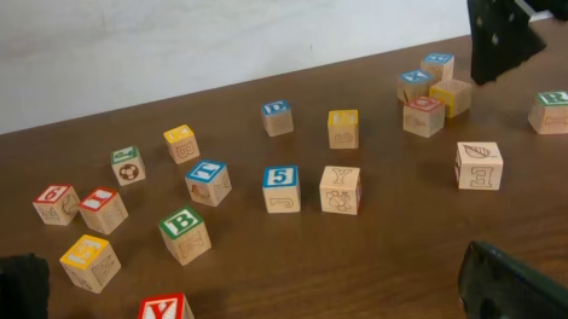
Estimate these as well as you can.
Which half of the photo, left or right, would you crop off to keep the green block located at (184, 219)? right
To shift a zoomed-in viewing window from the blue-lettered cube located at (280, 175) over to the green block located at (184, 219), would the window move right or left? left
